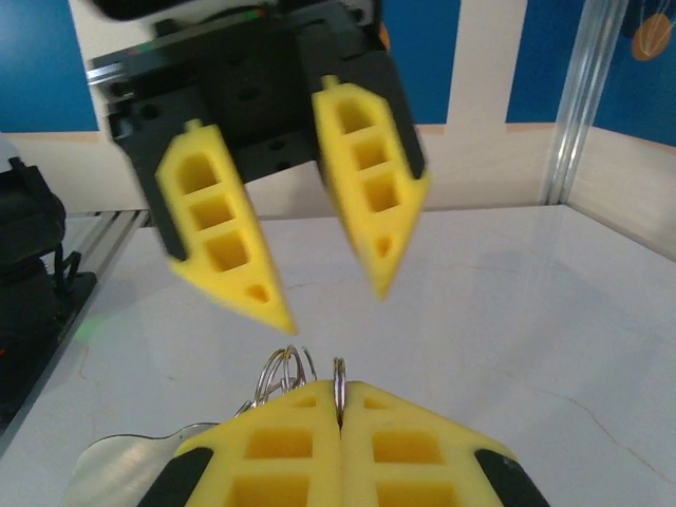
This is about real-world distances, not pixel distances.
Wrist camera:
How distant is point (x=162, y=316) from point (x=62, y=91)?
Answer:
Roughly 389 millimetres
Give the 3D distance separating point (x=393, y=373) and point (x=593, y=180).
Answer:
Roughly 581 millimetres
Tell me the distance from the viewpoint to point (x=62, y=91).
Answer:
Roughly 571 millimetres
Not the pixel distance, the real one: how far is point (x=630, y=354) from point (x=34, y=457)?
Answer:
Roughly 477 millimetres
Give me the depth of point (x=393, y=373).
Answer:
Roughly 347 millimetres
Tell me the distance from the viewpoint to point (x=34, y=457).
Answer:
Roughly 270 millimetres
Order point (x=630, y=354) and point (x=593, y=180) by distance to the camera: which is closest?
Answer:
Point (x=630, y=354)
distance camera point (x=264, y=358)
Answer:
Roughly 360 millimetres
